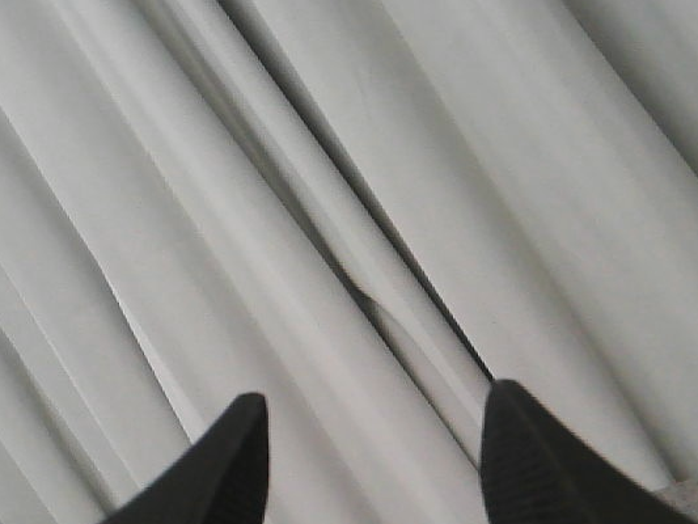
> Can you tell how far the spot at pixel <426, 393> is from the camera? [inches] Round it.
28
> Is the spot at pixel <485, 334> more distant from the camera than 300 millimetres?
Yes
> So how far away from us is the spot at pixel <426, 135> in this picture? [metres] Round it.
0.62
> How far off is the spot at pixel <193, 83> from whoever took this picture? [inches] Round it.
29
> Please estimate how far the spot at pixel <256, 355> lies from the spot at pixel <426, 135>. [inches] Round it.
14
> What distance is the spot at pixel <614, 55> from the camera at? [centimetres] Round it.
54
